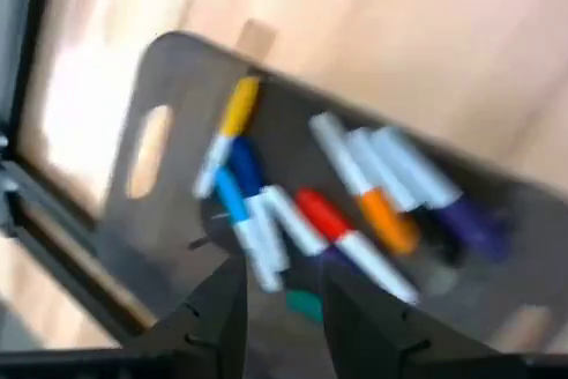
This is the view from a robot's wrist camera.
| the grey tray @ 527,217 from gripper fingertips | 5.8 in |
